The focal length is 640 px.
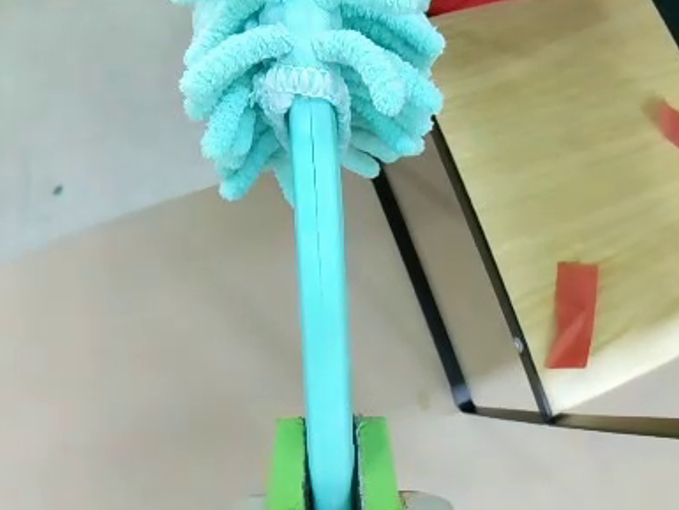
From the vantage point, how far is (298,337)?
428 mm

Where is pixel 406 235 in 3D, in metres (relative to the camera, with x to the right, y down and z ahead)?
(0.047, -0.014, 0.445)

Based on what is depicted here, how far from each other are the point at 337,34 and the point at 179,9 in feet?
4.914

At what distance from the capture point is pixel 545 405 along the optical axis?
272 millimetres

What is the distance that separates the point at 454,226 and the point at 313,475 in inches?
13.62

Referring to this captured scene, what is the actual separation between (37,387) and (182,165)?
1027 mm

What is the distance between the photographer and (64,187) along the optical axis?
4.458ft

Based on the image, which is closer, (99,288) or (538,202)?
(538,202)

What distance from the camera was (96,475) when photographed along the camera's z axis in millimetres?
399

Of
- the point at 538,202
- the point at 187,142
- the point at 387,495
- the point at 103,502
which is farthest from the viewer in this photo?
the point at 187,142

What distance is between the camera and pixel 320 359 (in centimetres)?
12.5

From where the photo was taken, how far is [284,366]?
0.424 metres

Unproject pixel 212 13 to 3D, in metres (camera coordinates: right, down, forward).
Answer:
(-0.027, -0.052, 0.129)

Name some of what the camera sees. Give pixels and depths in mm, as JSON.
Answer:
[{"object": "shelf", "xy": [602, 138], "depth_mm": 296}, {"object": "teal handle", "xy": [320, 316], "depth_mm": 125}]

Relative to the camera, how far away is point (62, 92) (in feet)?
4.606

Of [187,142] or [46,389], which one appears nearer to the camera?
[46,389]

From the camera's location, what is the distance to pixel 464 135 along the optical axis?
0.292 metres

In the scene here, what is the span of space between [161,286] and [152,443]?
108 millimetres
